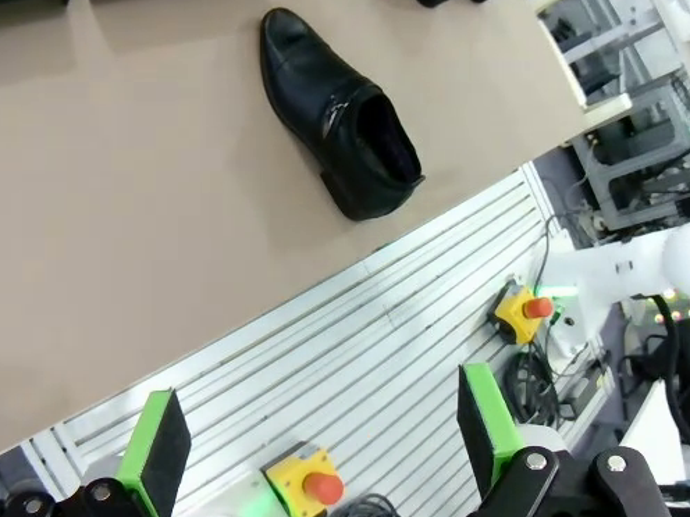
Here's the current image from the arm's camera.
To fit around the black shoe @ (341,116), the fingers should spread 3.9 in.
In this image, the depth of the black shoe @ (341,116) is roughly 19.9 in.
